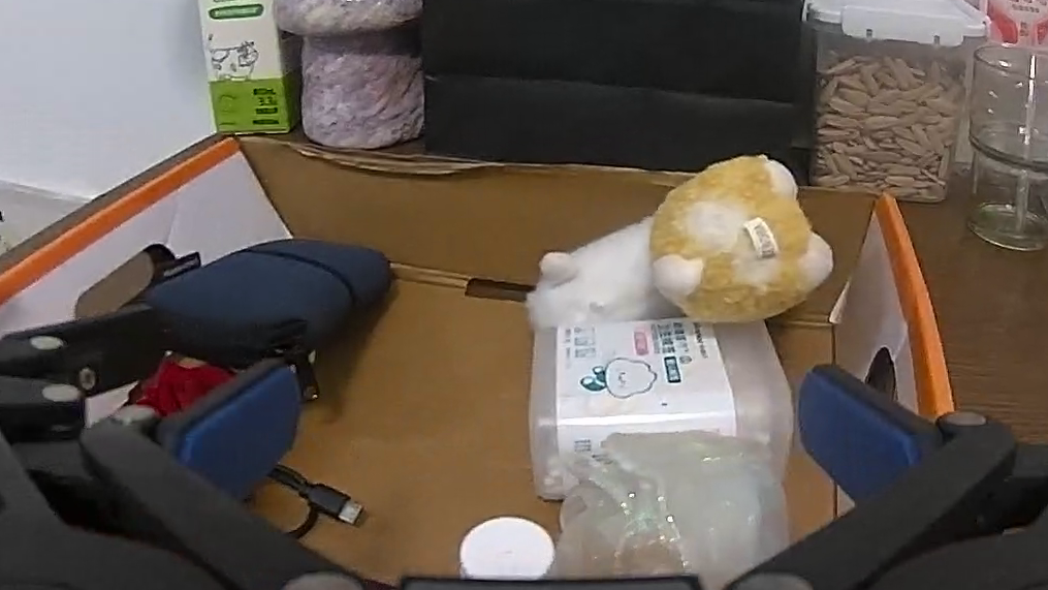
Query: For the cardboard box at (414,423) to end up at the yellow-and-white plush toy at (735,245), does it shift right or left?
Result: Right
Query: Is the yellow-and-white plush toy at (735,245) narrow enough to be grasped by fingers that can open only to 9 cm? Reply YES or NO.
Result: YES
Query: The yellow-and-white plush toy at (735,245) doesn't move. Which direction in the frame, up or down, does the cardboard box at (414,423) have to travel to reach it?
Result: Up
